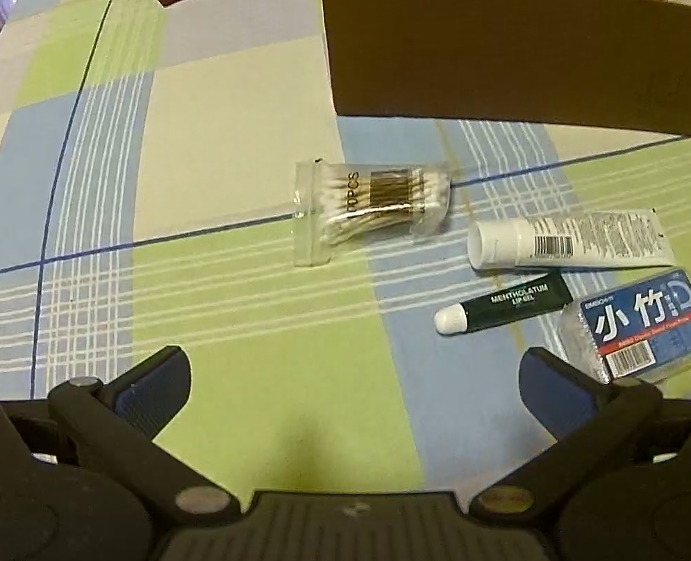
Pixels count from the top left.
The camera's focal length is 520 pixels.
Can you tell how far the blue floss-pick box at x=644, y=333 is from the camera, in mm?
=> It's roughly 227 mm from the lens.
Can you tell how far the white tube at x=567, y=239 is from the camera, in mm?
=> It's roughly 266 mm from the lens.
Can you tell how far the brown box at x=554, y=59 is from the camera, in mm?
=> It's roughly 273 mm from the lens.
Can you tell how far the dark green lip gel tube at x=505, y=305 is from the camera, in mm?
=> It's roughly 262 mm from the lens.
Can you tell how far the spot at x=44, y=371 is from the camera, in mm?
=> It's roughly 264 mm from the lens.
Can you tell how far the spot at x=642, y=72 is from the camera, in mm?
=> It's roughly 271 mm from the lens.
